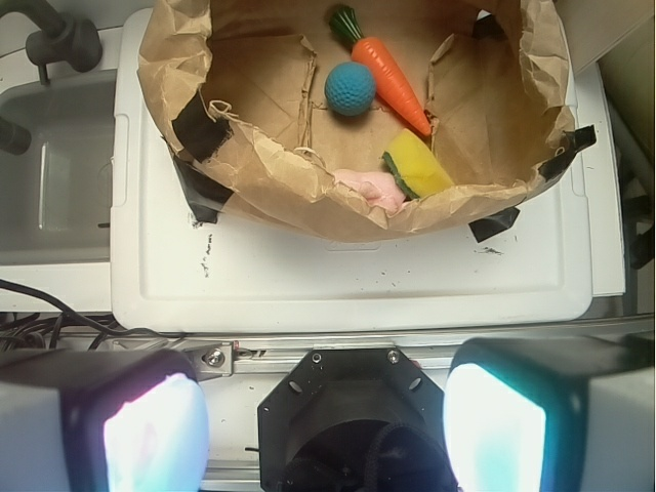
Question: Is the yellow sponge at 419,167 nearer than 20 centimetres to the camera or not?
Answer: no

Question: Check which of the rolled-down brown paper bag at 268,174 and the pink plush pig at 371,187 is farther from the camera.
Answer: pink plush pig

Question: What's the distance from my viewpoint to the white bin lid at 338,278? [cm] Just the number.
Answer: 27.9

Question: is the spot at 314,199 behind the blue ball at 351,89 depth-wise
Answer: no

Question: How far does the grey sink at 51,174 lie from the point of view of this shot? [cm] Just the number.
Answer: 30.0

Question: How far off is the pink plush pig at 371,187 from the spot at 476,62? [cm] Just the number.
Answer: 16.0

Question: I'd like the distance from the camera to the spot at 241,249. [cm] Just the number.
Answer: 28.3

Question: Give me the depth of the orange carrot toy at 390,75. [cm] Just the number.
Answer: 27.1

